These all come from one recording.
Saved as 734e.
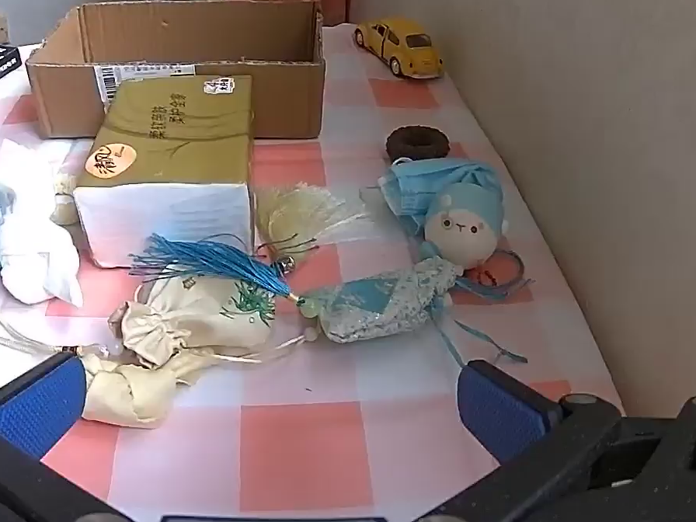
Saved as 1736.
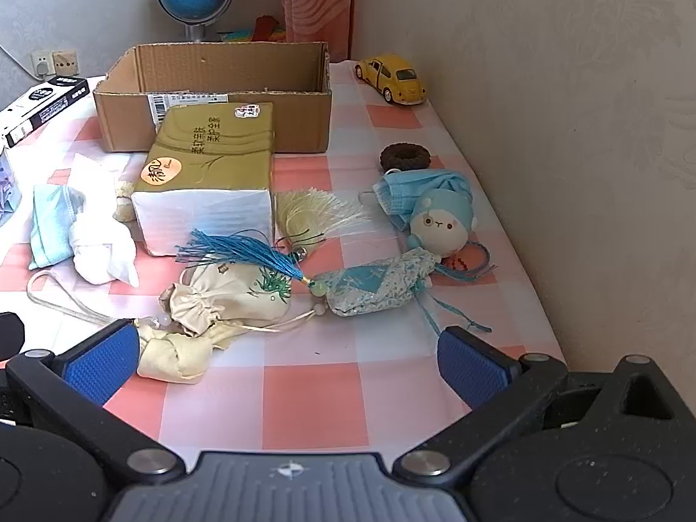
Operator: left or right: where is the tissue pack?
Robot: left
